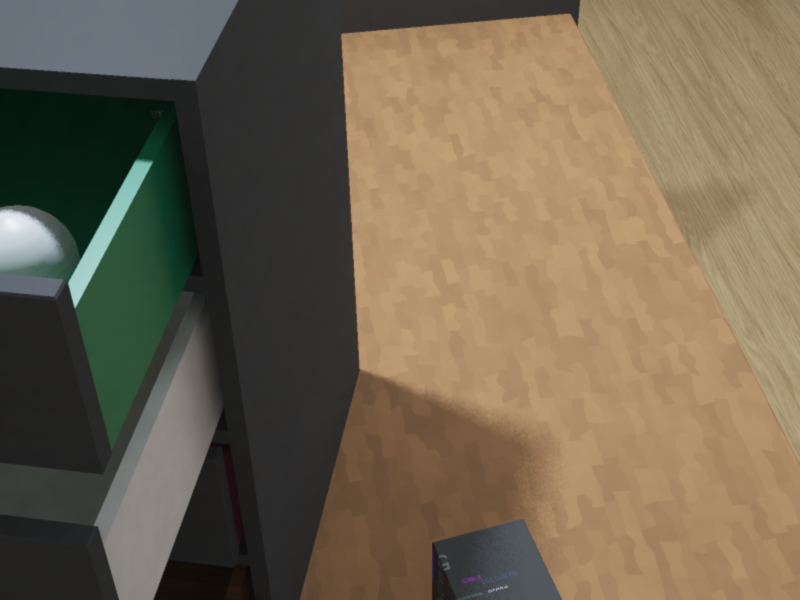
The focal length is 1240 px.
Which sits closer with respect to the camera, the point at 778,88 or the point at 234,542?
the point at 234,542

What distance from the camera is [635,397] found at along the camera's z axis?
3.459 ft

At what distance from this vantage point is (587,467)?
3.272 ft

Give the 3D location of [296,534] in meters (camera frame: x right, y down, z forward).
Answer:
(-0.073, 0.165, 0.872)

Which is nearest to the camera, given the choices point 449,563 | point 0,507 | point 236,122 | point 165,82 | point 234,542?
point 165,82

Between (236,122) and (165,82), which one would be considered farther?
(236,122)

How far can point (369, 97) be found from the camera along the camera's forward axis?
141.5 centimetres

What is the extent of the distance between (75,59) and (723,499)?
63.0cm

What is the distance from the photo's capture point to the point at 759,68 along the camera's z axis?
271.5 cm

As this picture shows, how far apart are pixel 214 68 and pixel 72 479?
24.7 cm

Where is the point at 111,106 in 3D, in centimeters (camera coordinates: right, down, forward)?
(-17.4, -11.6, 74.4)

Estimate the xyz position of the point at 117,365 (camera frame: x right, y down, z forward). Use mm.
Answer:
(-123, 29, 539)

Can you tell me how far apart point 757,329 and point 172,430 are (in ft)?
5.354

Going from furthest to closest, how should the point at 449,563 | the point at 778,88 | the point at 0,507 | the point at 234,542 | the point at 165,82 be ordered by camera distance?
the point at 778,88, the point at 449,563, the point at 234,542, the point at 0,507, the point at 165,82

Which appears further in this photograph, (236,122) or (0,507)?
(0,507)

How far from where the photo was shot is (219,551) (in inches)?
30.08

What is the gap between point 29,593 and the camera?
1.805 feet

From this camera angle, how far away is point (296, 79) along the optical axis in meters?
0.743

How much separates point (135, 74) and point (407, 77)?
2.998 feet

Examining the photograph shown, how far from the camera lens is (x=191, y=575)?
908mm

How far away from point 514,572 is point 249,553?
7.02 inches

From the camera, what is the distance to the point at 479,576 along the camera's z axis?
32.40 inches

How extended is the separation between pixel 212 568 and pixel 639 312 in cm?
46.1
